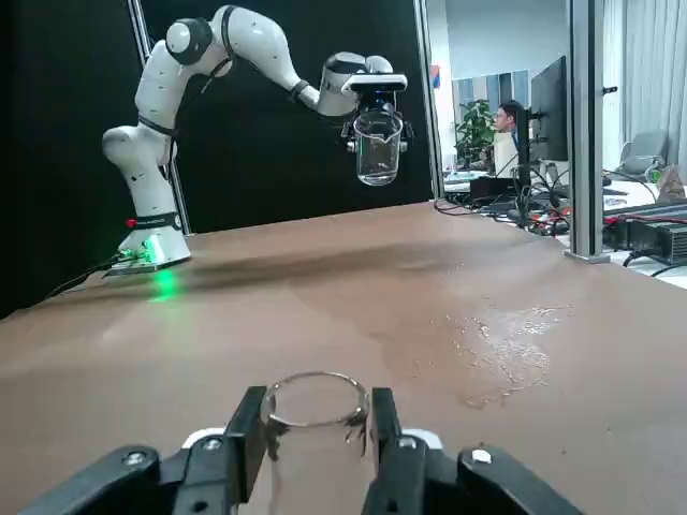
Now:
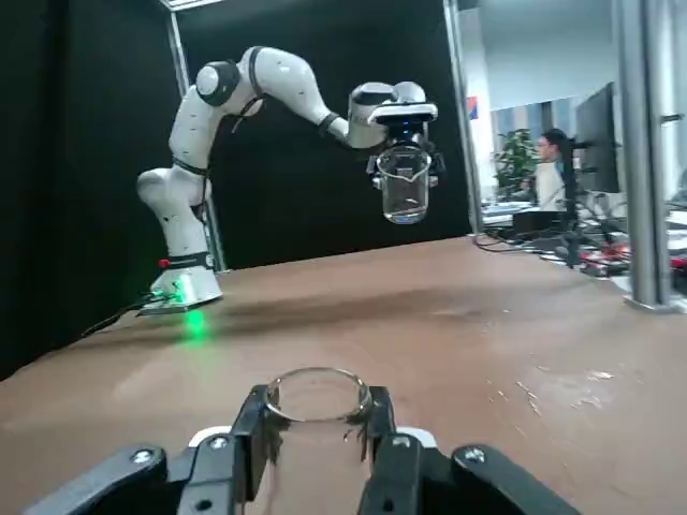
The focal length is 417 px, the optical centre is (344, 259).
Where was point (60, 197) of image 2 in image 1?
[19, 153]
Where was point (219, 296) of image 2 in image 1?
[188, 257]
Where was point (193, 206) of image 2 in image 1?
[161, 166]
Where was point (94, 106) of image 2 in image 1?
[49, 57]
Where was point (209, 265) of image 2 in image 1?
[178, 226]
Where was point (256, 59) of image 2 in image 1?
[229, 19]
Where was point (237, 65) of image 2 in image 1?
[209, 24]
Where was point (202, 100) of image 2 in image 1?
[172, 57]
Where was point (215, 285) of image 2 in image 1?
[184, 246]
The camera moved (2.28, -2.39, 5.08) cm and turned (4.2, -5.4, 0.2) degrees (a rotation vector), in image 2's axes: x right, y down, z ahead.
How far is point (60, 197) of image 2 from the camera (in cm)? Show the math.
Same point in image 1: (19, 153)
Lens distortion: small
With the camera's turn undone = (19, 153) rotated by (-4.2, 5.4, -0.2) degrees = (82, 192)
Parallax in x = 82 - 60 = 22 px
Pixels from centre = 82 - 344 = -262 px
Depth = (focal length × move right - pixels from centre × move ahead) / parallax = (417 × 2.28 - (-262) × 5.08) / 22 = (950.76 - (-1330.96)) / 22 = 2281.72 / 22 = 103.7 cm
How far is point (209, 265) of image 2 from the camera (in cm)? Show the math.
Same point in image 1: (178, 226)
Lens distortion: small
With the camera's turn undone = (178, 226) rotated by (-4.2, 5.4, -0.2) degrees = (222, 258)
Parallax in x = 222 - 209 = 13 px
Pixels from centre = 222 - 344 = -122 px
Depth = (focal length × move right - pixels from centre × move ahead) / parallax = (417 × 2.28 - (-122) × 5.08) / 13 = (950.76 - (-619.76)) / 13 = 1570.52 / 13 = 120.8 cm
